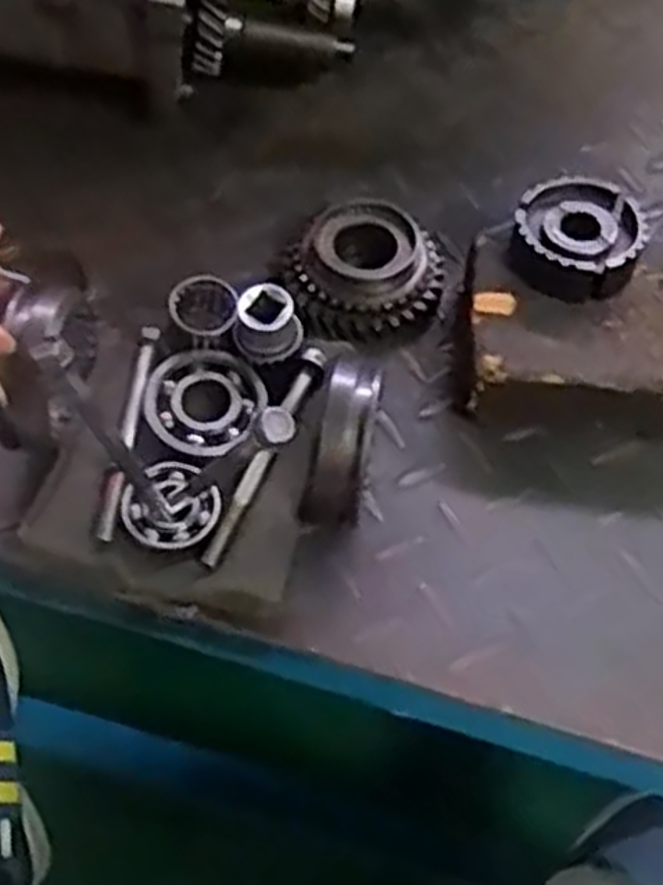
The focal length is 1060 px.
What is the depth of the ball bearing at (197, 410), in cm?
46.4
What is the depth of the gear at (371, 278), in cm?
52.8
